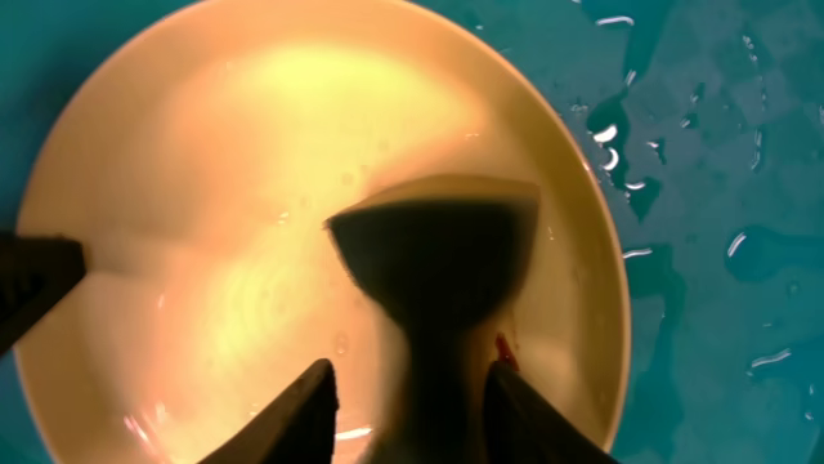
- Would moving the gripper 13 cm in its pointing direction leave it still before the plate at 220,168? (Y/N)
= N.
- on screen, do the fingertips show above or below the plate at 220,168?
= Below.
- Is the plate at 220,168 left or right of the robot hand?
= left
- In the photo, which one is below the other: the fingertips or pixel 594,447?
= Pixel 594,447.
